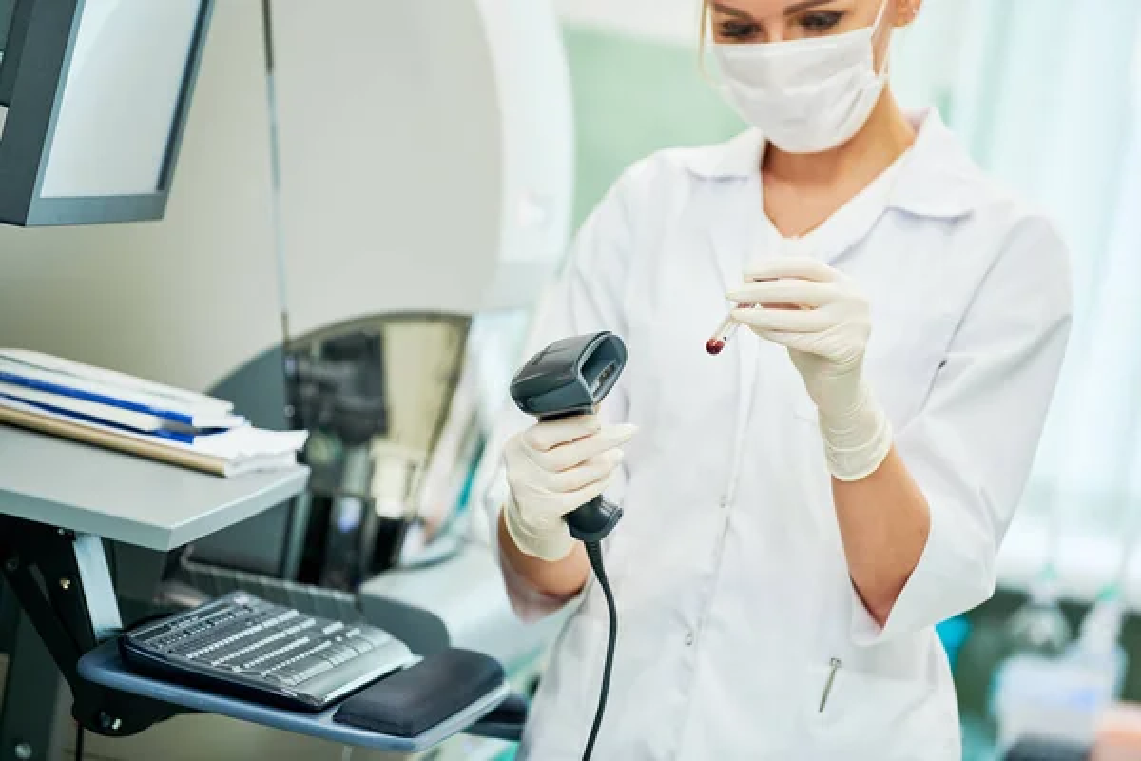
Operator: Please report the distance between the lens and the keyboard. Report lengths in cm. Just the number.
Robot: 203
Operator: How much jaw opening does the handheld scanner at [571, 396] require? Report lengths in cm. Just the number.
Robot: 8
